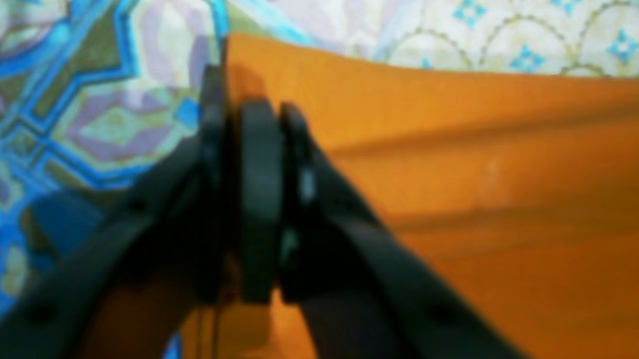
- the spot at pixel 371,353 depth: 7 centimeters.
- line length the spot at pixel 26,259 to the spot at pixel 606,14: 23 centimeters.
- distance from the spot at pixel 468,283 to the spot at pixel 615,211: 6 centimeters.
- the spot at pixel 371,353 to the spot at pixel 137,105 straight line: 12 centimeters.
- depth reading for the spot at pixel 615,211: 18 centimeters.
